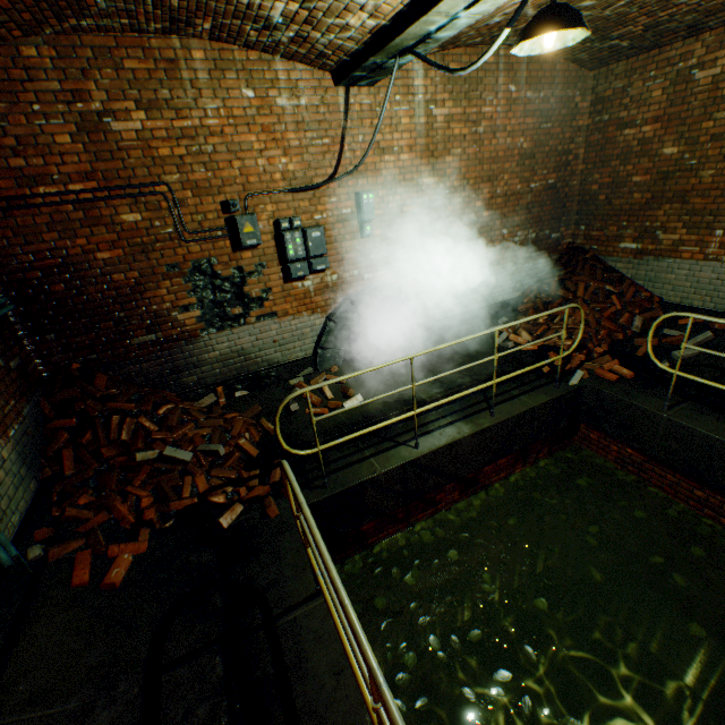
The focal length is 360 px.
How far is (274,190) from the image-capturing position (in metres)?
4.87

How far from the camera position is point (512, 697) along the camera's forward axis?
602 centimetres

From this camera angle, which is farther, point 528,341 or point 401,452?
point 528,341

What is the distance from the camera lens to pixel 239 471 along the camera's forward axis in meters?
4.43

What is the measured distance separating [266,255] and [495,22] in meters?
4.04

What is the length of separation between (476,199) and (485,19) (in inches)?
97.3

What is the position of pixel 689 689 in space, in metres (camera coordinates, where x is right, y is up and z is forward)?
(4.92, -4.92, 5.45)

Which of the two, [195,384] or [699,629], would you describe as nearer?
[699,629]

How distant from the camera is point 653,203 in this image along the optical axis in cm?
610

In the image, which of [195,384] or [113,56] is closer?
[113,56]

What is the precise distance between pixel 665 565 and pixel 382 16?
7.75 metres

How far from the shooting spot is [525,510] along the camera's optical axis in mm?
6230

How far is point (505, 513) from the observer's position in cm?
600

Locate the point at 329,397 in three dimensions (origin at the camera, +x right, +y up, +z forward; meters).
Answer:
(-0.51, -0.53, 5.53)

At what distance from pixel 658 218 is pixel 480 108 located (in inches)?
138

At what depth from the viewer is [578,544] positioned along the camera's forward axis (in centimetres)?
673

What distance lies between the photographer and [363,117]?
16.5 ft

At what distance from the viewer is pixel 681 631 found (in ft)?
17.6

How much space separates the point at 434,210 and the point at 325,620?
5.74 meters

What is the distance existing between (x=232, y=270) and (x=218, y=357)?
1283 millimetres

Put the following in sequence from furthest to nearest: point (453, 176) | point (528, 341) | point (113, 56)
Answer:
point (528, 341)
point (453, 176)
point (113, 56)

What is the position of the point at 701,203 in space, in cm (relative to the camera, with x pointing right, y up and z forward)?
(518, 243, 554)

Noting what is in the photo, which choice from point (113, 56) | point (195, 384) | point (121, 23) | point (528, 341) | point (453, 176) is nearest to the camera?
point (121, 23)
